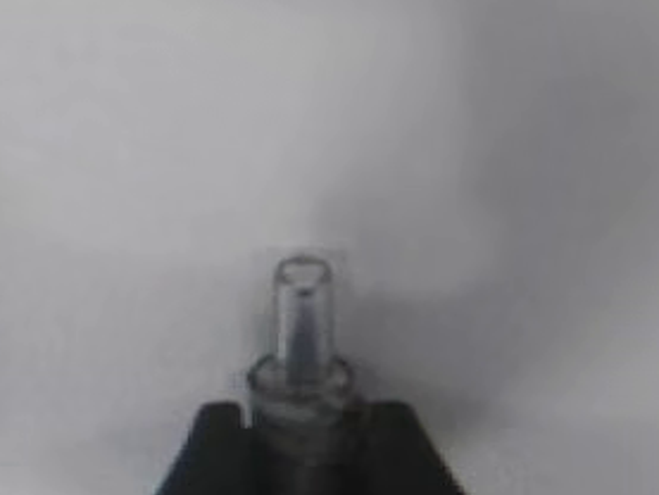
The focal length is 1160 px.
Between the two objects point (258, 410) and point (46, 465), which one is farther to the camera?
point (46, 465)

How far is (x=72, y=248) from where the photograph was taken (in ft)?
0.386

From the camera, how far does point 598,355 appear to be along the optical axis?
12.2 cm

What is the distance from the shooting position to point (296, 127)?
11.0cm

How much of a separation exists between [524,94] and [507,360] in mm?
30

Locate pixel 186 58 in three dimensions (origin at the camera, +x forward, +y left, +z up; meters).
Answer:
(0.107, 0.013, 0.018)

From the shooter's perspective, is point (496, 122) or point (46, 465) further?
point (46, 465)

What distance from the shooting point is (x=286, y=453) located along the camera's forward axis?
0.110 metres

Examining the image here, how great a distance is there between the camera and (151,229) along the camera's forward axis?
0.381ft

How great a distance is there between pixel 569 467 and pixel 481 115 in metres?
0.043

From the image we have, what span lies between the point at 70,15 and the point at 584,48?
0.153ft

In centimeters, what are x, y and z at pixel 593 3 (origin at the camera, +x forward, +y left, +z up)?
(10.3, -2.3, 2.2)

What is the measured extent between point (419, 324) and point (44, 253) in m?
0.039

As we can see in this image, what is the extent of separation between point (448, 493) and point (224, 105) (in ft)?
0.133

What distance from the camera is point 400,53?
0.106 metres

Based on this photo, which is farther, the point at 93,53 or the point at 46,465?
the point at 46,465

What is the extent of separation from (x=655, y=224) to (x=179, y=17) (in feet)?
0.163

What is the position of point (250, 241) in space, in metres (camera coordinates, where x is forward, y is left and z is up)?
(0.117, 0.008, 0.001)

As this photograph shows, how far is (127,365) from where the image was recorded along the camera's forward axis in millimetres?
125

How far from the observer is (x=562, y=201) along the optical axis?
0.113 meters

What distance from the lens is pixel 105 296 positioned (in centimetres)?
12.0
